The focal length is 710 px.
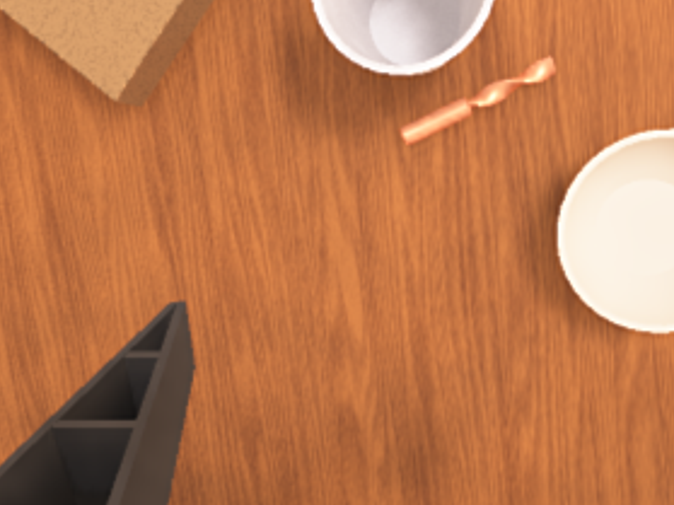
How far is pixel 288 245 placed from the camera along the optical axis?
38.8cm

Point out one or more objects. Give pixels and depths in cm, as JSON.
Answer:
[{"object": "bowl", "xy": [665, 230], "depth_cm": 35.1}]

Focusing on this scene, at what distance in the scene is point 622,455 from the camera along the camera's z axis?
0.370m

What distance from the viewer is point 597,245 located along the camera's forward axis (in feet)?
1.170

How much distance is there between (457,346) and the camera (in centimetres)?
37.8
